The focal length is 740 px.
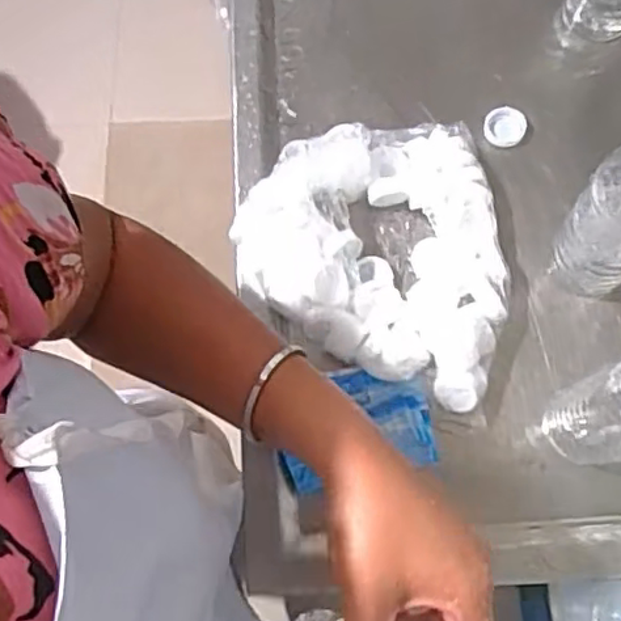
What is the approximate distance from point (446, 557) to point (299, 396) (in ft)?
0.339

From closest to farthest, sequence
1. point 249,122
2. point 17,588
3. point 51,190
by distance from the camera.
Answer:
point 17,588
point 51,190
point 249,122

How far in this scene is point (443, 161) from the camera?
0.566 metres

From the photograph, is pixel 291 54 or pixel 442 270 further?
pixel 291 54

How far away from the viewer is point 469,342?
0.521 m

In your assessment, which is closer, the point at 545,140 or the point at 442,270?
the point at 442,270

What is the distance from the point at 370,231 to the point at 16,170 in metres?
0.326

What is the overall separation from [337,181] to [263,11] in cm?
19.0

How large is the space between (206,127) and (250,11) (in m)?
1.006

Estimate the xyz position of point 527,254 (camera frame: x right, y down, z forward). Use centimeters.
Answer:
(16.7, -4.3, 57.4)

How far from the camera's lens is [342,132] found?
1.840 feet

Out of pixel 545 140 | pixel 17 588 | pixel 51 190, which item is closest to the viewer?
pixel 17 588

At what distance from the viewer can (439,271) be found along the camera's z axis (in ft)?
1.793

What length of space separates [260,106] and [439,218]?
0.178m

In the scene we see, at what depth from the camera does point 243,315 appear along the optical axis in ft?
1.379

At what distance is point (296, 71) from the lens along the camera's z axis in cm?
62.4

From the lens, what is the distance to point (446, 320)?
0.528m

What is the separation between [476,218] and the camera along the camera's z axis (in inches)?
21.83

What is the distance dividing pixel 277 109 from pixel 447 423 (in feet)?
0.942

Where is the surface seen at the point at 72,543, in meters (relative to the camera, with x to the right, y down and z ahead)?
(-0.076, 0.074, 0.237)

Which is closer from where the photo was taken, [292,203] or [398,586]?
[398,586]

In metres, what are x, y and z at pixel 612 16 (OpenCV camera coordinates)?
(0.246, -0.240, 0.599)

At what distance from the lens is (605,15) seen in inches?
23.44
